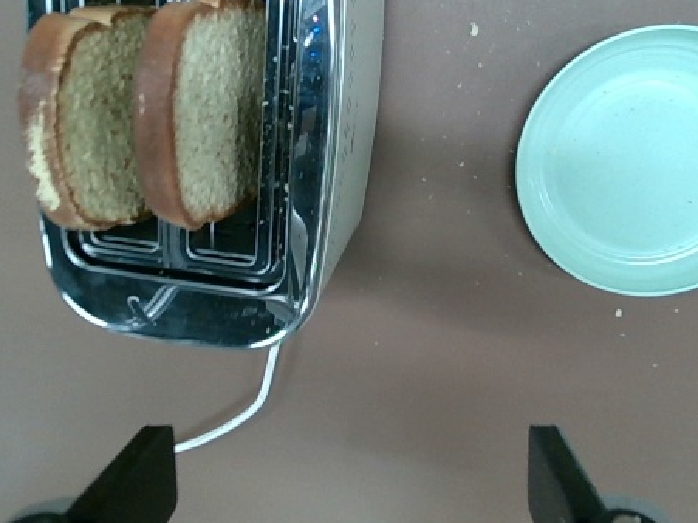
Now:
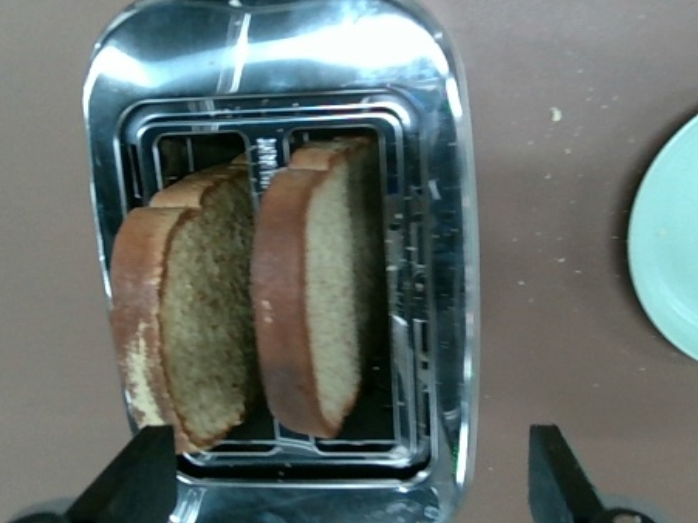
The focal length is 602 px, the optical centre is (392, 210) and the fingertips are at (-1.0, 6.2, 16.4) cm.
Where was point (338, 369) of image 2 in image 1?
[207, 177]
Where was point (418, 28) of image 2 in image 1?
out of view
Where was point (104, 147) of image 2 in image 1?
out of view
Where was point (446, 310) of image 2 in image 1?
[306, 146]
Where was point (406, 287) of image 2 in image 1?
[275, 122]
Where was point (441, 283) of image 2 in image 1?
[304, 122]
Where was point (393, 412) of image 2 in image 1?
[256, 232]
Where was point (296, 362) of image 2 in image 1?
[161, 149]
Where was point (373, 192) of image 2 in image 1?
[262, 42]
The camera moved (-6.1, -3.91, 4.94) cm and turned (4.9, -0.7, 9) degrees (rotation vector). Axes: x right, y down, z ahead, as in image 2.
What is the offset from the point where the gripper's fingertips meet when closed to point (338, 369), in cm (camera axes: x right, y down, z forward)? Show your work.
Match in image 1: (207, 177)
Lens distortion: small
Without the rotation = (207, 177) rotated by (-4.9, 0.7, -9) degrees = (216, 257)
Disparity in x = 216 - 338 = -122 px
Pixels from centre = 216 - 392 = -176 px
Depth = (focal length × move right - pixels from centre × move ahead) / disparity = (602 × (-6.1) - (-176) × 4.94) / (-122) = (-3672.2 - (-869.44)) / (-122) = -2802.76 / (-122) = 23.0 cm
Right of the camera = (x - centre x) × depth / focal length = (338 - 392) × 23.0 / 602 = -2.1 cm
Down from the camera = (y - centre y) × depth / focal length = (369 - 210) × 23.0 / 602 = 6.1 cm
From the fingertips = (right, down, depth) - fingertips = (-2.1, 6.1, 23.0) - (-1.0, 6.2, 16.4) = (-1.1, -0.1, 6.6) cm
Would the fingertips close on that exact spot? no
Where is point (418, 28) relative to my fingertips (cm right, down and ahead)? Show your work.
Match in image 1: out of view, so can't triangulate
Estimated depth ≈ 21.6 cm
Right of the camera = (x - centre x) × depth / focal length = (418 - 392) × 21.6 / 602 = 0.9 cm
Down from the camera = (y - centre y) × depth / focal length = (28 - 210) × 21.6 / 602 = -6.5 cm
From the fingertips = (right, down, depth) - fingertips = (0.9, -6.5, 21.6) - (-1.0, 6.2, 16.4) = (1.9, -12.7, 5.2) cm
Would the fingertips close on that exact spot? no
